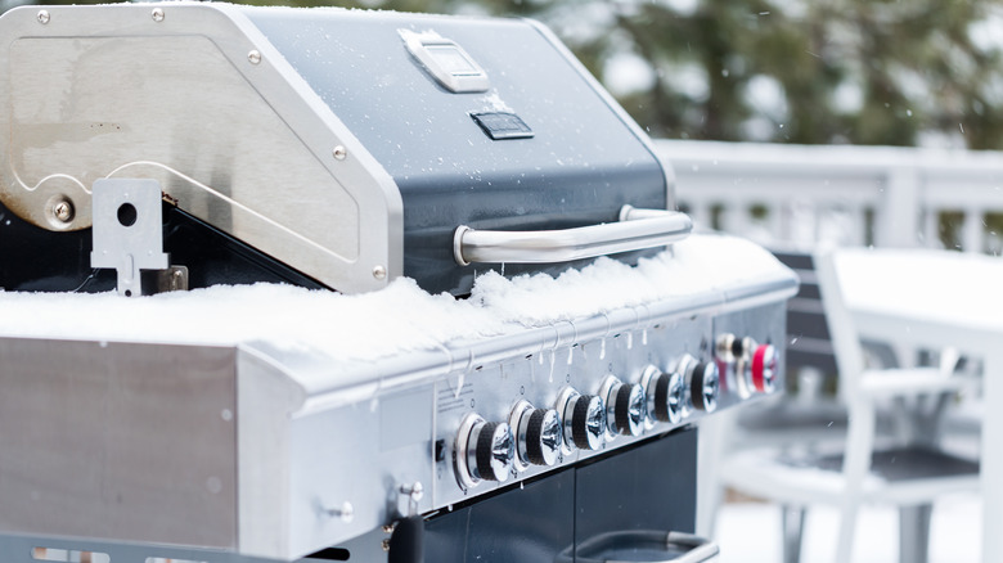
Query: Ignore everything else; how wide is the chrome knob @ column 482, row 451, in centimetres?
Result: Something like 5.8 centimetres.
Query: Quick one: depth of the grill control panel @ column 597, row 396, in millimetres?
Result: About 2207 millimetres from the camera.
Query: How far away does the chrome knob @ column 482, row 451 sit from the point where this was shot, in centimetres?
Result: Approximately 202.6 centimetres.
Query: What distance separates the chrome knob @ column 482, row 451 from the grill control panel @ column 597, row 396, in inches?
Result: roughly 8.6 inches
